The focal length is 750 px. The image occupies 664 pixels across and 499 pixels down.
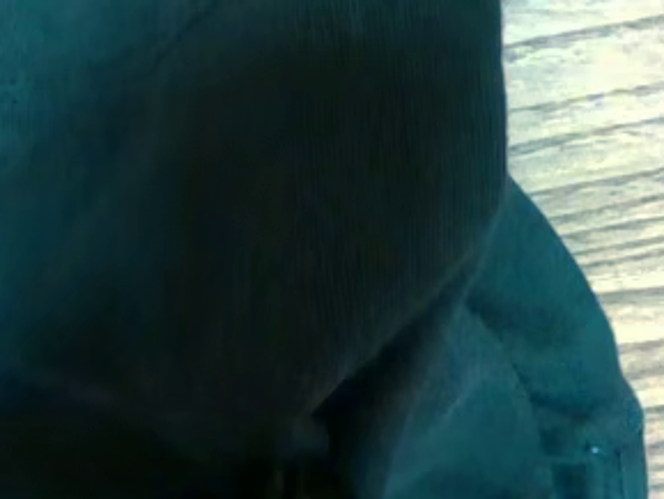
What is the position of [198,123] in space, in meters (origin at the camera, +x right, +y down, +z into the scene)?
(-0.025, -0.023, 0.135)

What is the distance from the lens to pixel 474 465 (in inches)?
6.17

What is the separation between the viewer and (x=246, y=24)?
13.2 centimetres

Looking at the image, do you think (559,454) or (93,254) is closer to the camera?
(93,254)

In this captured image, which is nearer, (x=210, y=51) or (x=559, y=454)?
(x=210, y=51)

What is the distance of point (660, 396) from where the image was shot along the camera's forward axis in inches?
6.70

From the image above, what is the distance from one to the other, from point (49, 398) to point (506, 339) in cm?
9.2

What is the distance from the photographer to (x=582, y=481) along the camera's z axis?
0.165 metres

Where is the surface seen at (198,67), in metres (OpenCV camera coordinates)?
(-0.024, -0.033, 0.134)

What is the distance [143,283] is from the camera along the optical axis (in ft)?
0.461

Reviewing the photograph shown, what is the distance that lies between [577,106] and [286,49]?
61 millimetres

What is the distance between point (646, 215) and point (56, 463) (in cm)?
13.0

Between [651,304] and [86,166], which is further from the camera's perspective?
[651,304]

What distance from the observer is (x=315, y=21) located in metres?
0.131

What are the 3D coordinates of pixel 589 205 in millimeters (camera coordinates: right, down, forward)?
(53, -9, 157)

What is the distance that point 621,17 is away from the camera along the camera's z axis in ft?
0.486

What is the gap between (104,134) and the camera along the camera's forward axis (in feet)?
0.450

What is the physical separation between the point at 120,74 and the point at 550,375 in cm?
10.6

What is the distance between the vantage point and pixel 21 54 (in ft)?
0.430

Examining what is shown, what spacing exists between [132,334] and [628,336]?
105 millimetres

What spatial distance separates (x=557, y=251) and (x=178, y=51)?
8.5cm
